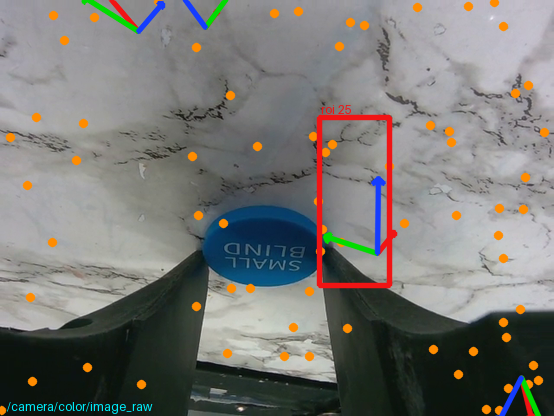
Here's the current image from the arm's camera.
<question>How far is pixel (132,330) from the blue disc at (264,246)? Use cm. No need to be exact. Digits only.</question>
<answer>7</answer>
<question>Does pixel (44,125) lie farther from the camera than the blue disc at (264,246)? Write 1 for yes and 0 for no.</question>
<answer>0</answer>
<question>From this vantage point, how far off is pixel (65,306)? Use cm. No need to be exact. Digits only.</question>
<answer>19</answer>
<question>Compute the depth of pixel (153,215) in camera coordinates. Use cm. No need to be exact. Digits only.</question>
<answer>13</answer>
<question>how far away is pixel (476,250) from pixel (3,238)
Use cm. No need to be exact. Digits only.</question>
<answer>20</answer>
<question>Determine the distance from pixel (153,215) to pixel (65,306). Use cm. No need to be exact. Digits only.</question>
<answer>10</answer>
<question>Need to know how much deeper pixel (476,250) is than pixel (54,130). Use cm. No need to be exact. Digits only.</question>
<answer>5</answer>
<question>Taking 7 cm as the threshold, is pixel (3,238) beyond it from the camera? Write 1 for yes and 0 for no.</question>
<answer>1</answer>
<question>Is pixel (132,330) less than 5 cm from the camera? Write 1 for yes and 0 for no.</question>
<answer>0</answer>
